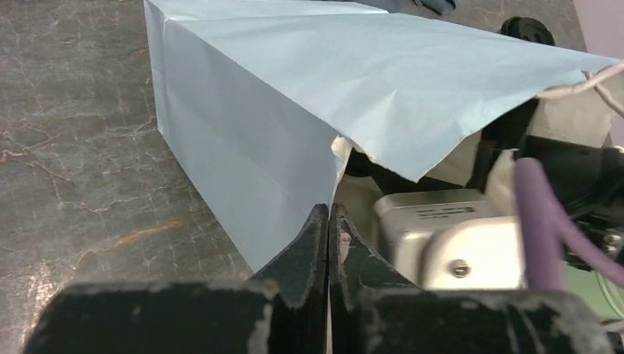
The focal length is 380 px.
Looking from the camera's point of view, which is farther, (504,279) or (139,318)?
(504,279)

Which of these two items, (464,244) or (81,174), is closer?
(464,244)

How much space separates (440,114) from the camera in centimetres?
13.0

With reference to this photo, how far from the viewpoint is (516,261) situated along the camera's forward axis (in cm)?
12.0

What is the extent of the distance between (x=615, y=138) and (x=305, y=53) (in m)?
0.834

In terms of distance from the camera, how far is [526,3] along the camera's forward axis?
0.701m

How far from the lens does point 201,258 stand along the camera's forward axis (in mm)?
344

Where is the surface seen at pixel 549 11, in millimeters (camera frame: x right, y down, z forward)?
(482, -335, 735)

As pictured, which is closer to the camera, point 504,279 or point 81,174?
point 504,279

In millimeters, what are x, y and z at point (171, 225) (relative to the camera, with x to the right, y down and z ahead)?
(-121, 42, 339)

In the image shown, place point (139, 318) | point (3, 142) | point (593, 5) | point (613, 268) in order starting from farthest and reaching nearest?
point (593, 5), point (3, 142), point (613, 268), point (139, 318)

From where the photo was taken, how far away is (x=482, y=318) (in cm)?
3.1

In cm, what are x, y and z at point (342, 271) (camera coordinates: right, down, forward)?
(0.7, 2.0, 8.3)

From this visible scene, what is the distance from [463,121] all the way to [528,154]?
7.4 cm

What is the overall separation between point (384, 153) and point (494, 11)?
66.0 cm

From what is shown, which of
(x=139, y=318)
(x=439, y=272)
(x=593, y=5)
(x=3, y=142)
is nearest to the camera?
(x=139, y=318)

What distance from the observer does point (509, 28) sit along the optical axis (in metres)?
0.482

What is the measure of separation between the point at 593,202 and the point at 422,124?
3.53 inches

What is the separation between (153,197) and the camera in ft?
1.109

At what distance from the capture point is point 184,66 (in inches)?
9.54

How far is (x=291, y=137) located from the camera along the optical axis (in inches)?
6.41

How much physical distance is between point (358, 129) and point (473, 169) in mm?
67

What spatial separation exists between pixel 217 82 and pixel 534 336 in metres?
0.203
